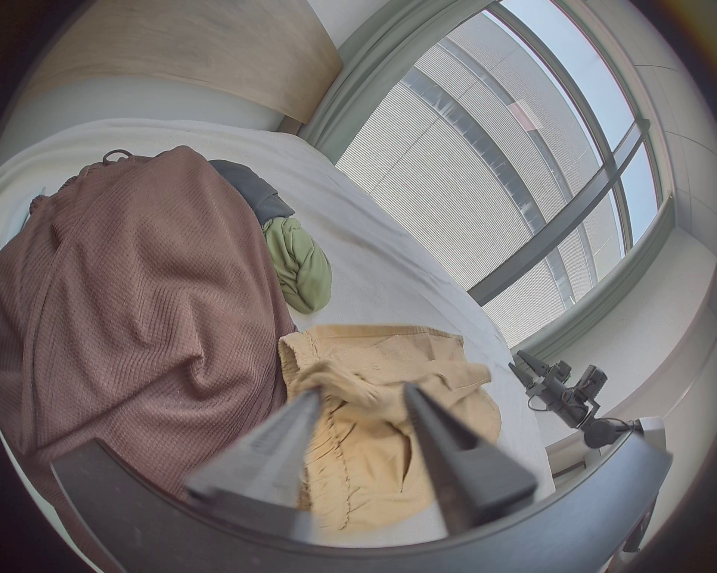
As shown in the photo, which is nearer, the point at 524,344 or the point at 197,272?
the point at 197,272

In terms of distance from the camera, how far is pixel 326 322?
0.783 feet

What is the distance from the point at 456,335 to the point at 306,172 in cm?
63.5

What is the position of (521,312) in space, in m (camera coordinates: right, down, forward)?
(1.337, 0.206, 1.299)

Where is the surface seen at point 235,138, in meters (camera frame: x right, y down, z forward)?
(-0.316, -0.379, 0.364)

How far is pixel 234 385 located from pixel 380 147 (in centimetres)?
123.2

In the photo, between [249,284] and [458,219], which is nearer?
[249,284]

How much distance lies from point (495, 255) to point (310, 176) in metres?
1.344

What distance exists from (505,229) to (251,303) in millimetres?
1525

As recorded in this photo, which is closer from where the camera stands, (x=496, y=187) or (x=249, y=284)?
(x=249, y=284)

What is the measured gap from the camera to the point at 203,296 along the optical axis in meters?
0.111

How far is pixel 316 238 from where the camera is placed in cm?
34.1

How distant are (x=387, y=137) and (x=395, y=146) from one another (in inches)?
2.69

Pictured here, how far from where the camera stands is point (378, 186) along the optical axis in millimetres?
1086

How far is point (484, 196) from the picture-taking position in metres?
1.023

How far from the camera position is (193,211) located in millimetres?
119

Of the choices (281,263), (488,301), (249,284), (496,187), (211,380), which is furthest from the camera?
(488,301)

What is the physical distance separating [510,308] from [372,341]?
159.0 centimetres

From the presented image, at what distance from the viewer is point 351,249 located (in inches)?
15.79

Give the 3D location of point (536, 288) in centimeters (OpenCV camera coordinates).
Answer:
(138.2, 1.2, 117.6)

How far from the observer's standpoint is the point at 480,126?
0.806m

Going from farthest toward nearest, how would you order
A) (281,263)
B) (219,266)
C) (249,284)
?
(281,263) → (249,284) → (219,266)

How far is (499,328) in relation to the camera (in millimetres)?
1392
